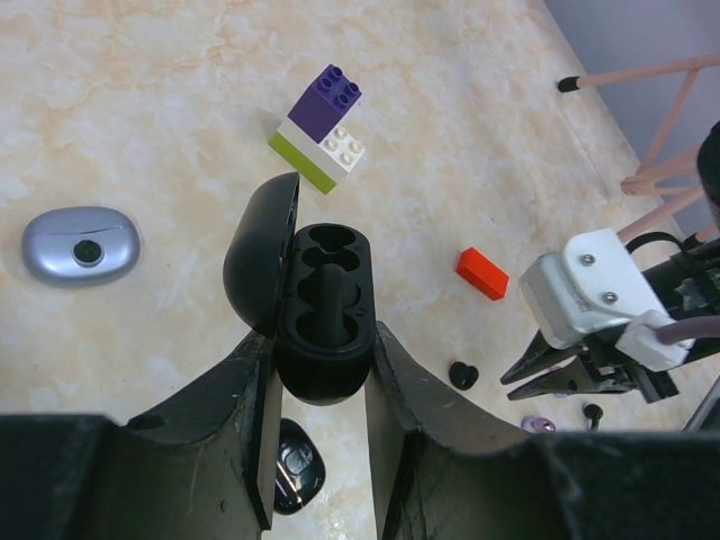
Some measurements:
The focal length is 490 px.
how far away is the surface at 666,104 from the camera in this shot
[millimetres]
Roughly 722 mm

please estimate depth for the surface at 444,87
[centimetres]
Roughly 55.0 cm

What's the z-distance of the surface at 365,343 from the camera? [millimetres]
Roughly 112 mm

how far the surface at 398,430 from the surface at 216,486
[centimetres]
Roughly 2.9 cm

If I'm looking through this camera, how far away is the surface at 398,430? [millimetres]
Roughly 74 mm

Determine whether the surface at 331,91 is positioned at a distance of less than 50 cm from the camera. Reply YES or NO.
YES

